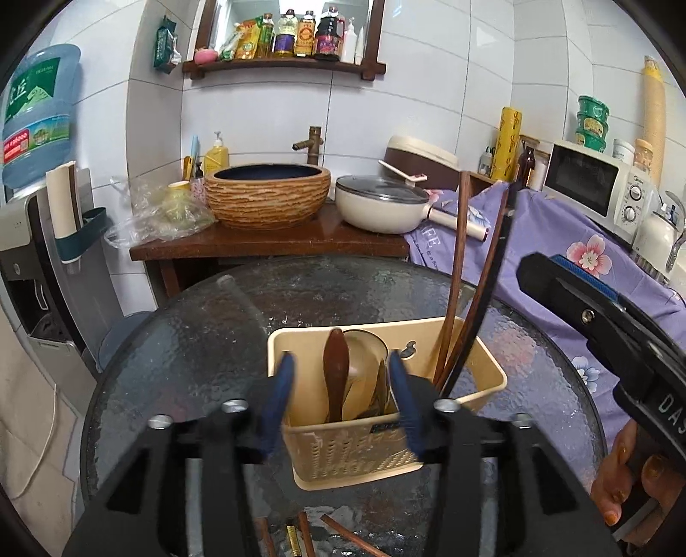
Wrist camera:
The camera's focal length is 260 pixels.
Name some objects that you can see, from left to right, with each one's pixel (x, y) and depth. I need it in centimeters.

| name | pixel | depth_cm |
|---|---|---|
| yellow soap bottle | [217, 158] | 80.2 |
| brown woven basin | [261, 196] | 59.1 |
| beige plastic basket | [323, 455] | 13.7 |
| white pan with lid | [377, 204] | 64.8 |
| wooden chopstick | [446, 333] | 18.2 |

